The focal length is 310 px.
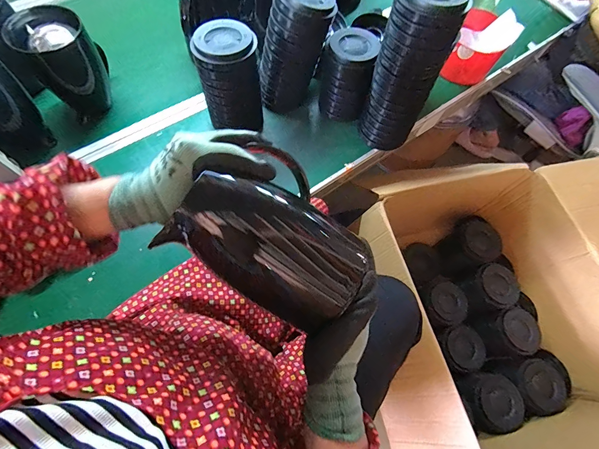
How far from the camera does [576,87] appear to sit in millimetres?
1026

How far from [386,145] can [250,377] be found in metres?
0.604

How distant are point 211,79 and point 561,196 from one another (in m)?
0.889

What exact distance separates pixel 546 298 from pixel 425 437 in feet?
1.889

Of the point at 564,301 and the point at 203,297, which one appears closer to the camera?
the point at 203,297

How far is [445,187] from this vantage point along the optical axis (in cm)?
99.7

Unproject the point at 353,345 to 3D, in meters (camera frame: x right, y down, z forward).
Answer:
(0.053, 0.118, 0.302)

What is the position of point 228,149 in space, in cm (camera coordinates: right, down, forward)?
(-6.9, -7.3, 30.0)

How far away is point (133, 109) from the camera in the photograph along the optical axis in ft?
2.538

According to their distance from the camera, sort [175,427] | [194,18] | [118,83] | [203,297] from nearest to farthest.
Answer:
[175,427] < [203,297] < [194,18] < [118,83]

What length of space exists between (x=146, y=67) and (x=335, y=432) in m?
0.924

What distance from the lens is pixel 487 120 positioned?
1.521m

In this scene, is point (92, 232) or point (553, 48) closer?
point (92, 232)

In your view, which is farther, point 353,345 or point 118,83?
point 118,83

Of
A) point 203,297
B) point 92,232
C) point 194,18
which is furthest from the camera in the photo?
point 194,18

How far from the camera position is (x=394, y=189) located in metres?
0.763

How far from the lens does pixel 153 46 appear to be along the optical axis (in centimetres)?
85.0

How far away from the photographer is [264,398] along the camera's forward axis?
35.9 cm

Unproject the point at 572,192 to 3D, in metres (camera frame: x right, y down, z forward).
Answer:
(0.706, -0.083, 0.803)

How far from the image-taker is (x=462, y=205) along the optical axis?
1012mm

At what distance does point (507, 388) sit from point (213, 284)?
769mm

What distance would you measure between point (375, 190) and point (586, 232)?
1.733 ft

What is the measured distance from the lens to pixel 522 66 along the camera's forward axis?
1.160 m
